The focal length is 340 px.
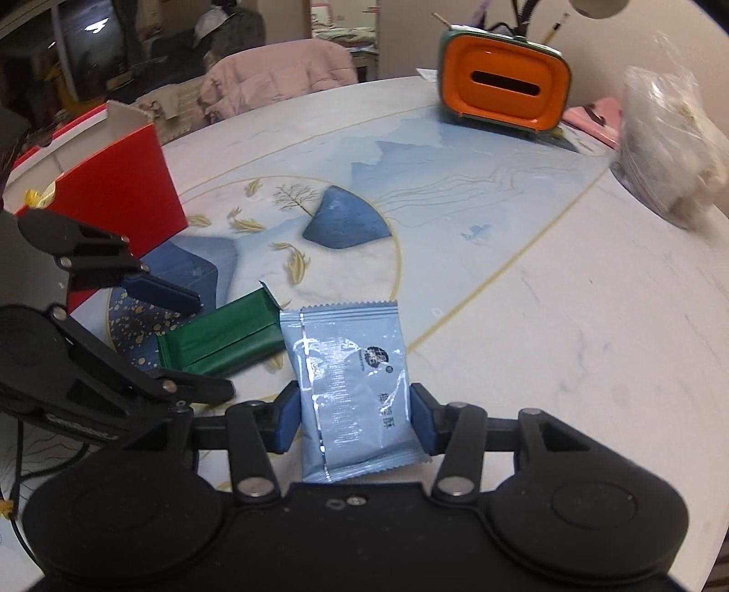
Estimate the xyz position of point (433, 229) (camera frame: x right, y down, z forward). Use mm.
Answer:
(63, -67, 271)

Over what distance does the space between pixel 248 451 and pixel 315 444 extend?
6.1 centimetres

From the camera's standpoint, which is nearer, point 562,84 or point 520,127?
point 562,84

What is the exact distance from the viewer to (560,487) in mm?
50

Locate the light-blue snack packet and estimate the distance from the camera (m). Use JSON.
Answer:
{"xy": [360, 392], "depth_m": 0.136}

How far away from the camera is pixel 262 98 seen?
2.627 feet

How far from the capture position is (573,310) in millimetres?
219

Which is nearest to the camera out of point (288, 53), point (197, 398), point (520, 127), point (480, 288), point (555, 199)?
point (197, 398)

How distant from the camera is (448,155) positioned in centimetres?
35.8

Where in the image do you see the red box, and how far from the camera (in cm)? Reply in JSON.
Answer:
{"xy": [114, 182], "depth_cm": 20.0}

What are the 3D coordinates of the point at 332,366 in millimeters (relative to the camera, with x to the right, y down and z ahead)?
(-10, 23, 139)

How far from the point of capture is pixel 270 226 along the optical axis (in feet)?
0.908

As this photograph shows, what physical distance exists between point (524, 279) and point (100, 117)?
556 mm

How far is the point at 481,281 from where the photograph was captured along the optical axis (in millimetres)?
236

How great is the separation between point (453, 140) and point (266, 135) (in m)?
0.246

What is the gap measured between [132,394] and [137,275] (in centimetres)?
8.5

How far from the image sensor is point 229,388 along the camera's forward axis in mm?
173

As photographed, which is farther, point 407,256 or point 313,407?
point 407,256

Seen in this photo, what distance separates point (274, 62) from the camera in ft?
2.745
